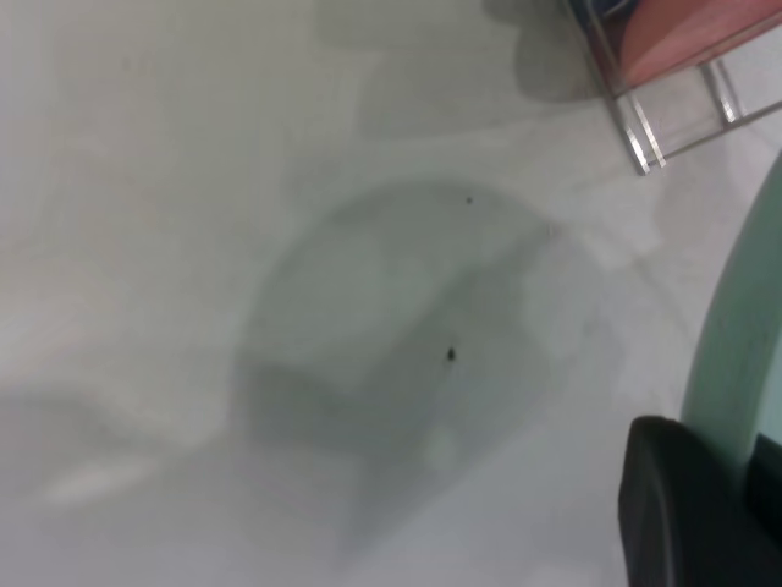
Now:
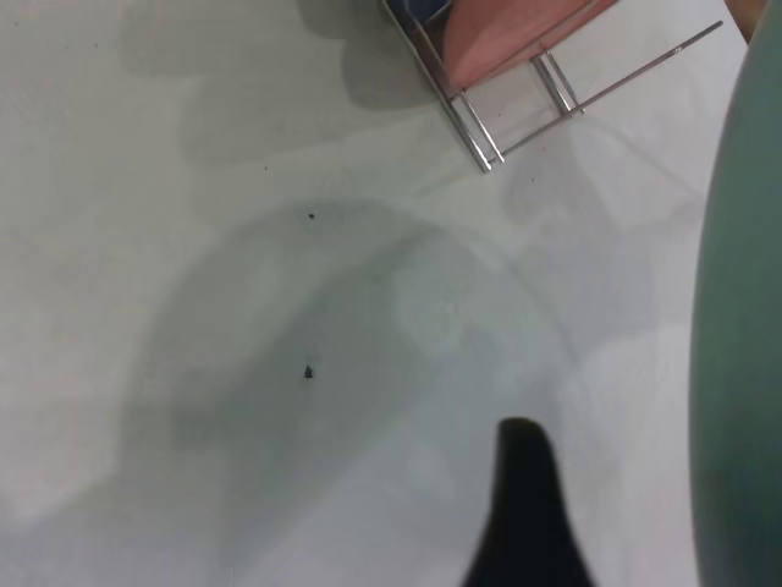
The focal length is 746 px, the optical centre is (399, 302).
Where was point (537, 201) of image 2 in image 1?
[689, 211]
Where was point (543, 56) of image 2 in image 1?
[712, 63]
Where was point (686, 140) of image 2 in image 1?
out of view
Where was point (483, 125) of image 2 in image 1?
[647, 126]
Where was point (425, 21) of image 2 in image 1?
[603, 14]
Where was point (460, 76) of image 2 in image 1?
[632, 73]
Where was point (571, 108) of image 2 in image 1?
[733, 119]
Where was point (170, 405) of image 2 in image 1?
[323, 367]
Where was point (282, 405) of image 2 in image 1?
[423, 383]
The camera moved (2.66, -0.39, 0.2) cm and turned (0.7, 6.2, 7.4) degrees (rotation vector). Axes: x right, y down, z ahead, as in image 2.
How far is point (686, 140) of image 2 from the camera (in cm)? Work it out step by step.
In image 1: out of view, so can't triangulate
Depth by eye ≈ 52.2 cm
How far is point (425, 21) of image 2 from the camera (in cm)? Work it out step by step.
In image 1: (603, 14)
Lens distortion: small
Without the rotation = (603, 14) rotated by (-0.7, -6.2, -7.4) degrees = (481, 12)
Disparity in x = 481 - 425 = 56 px
Pixels from centre = 481 - 399 = 82 px
Depth = (focal length * move right - pixels from centre * move ahead) / disparity = (746 * 2.66 - 82 * 0.2) / 56 = (1984.36 - 16.4) / 56 = 1967.96 / 56 = 35.1 cm
